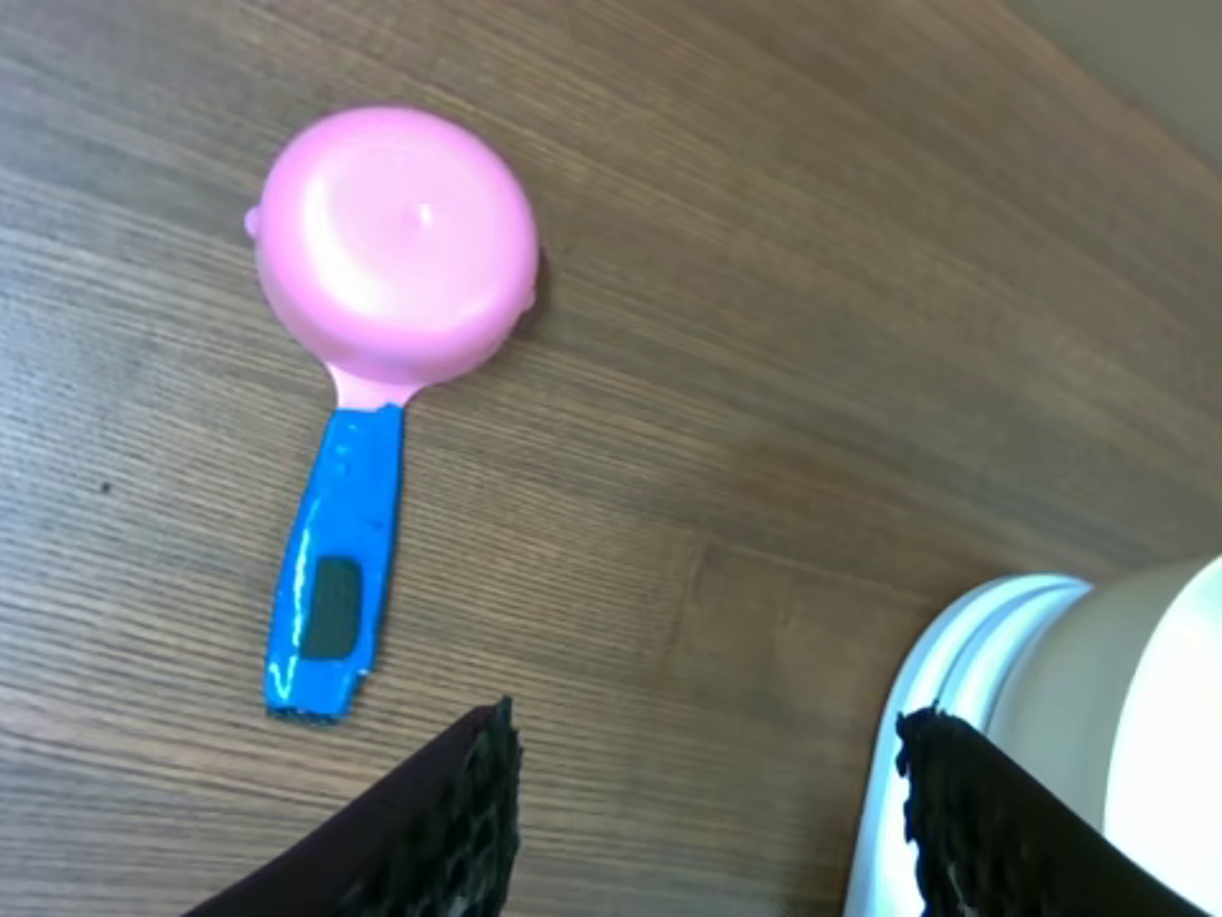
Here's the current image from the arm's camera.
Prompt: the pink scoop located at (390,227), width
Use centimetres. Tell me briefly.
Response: The pink scoop located at (390,227) is approximately 7.1 centimetres in width.

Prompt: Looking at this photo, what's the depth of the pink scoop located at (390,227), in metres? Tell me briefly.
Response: The distance between the lens and the pink scoop located at (390,227) is 0.208 metres.

